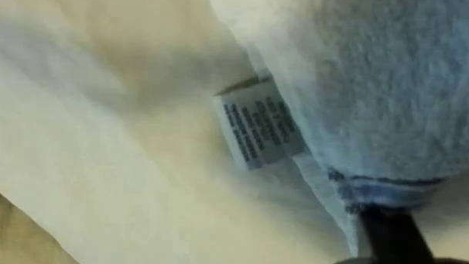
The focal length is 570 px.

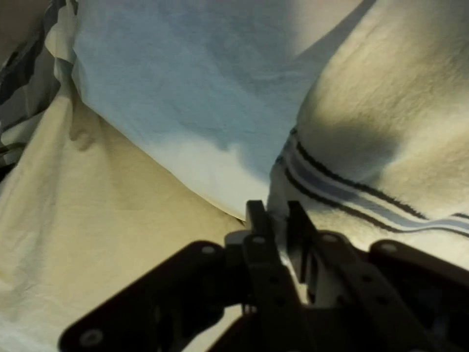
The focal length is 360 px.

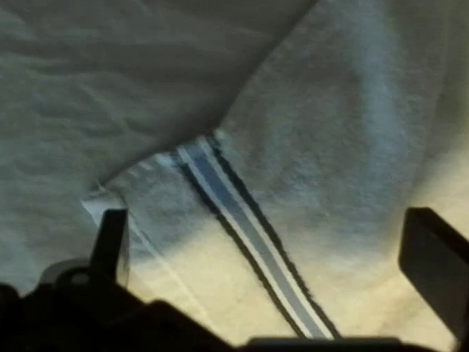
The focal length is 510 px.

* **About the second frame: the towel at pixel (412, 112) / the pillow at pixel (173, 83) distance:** 13.3 cm.
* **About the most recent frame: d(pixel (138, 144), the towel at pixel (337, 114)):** 7.8 cm.
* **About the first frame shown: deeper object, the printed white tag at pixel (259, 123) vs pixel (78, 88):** Pixel (78, 88).
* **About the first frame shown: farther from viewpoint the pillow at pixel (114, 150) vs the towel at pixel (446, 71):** The pillow.
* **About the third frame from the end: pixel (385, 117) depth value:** 14.0 cm.
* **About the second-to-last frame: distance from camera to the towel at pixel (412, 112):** 17.2 cm.
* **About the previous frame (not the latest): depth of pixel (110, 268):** 30.6 cm.
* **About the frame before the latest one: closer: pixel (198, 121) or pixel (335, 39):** Pixel (335, 39).
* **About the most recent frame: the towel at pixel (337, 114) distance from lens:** 20.3 cm.
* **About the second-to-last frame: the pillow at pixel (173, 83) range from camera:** 22.2 cm.
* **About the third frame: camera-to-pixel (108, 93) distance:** 17.2 cm.
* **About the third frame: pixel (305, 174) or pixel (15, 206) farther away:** Pixel (305, 174).
